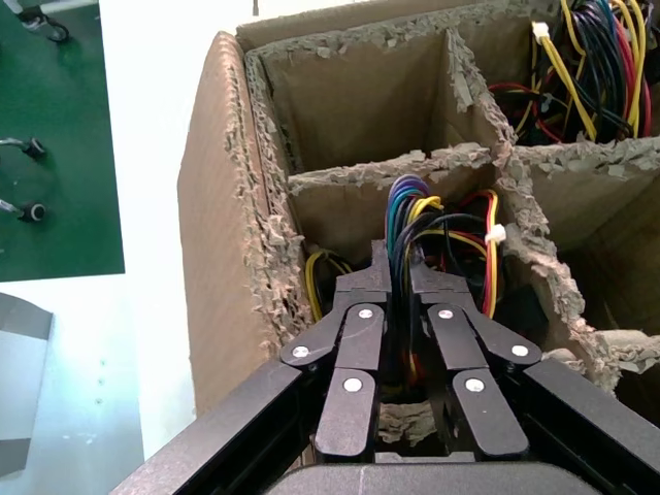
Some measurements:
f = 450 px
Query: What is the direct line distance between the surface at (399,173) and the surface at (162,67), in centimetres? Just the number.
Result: 46.8
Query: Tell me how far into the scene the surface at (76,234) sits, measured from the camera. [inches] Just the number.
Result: 52.9
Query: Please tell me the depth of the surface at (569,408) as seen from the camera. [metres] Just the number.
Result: 0.079
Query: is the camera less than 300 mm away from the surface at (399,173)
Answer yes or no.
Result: yes
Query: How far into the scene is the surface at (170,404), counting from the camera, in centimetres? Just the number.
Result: 42.3
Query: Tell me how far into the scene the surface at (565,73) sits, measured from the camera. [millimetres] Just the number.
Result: 179
